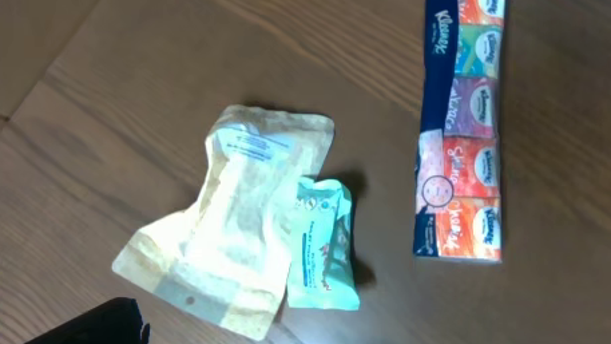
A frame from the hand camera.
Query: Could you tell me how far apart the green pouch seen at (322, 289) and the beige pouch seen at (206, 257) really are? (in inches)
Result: 4.8 in
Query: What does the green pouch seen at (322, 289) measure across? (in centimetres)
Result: 5.3 cm
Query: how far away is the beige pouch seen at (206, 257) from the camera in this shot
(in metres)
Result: 0.420 m
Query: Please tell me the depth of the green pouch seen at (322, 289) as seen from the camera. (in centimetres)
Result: 39.0 cm
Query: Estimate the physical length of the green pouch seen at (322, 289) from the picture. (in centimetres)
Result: 11.7 cm
